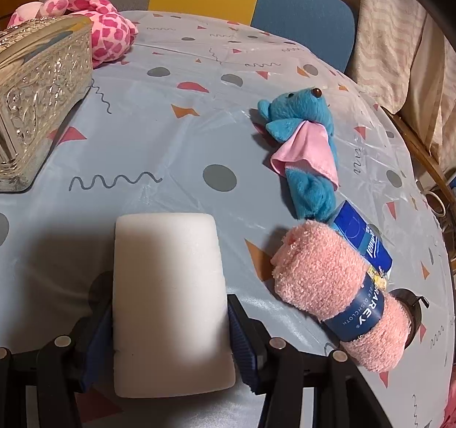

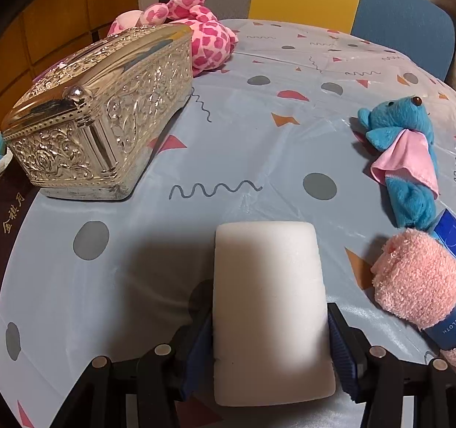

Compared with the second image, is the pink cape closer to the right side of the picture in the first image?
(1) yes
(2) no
2
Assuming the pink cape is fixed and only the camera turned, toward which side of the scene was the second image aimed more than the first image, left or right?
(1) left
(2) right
1
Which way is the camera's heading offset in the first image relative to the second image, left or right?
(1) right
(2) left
1
